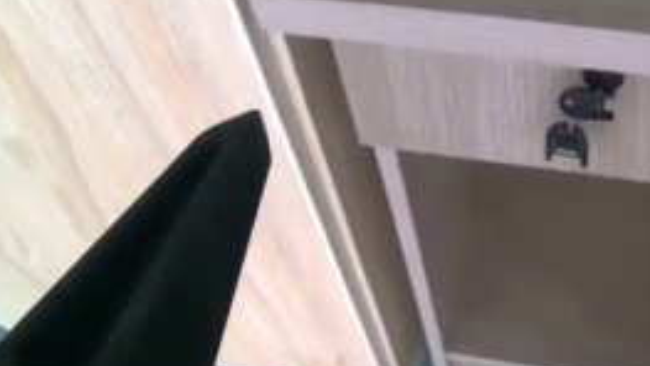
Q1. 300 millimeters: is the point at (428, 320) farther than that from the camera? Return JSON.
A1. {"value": true}

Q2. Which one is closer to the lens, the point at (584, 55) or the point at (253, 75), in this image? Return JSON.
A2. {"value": "point at (584, 55)"}

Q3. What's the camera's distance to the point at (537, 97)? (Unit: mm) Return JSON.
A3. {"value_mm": 396}

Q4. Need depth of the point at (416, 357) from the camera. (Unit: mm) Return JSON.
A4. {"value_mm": 897}

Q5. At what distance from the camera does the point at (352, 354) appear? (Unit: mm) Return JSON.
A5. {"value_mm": 788}

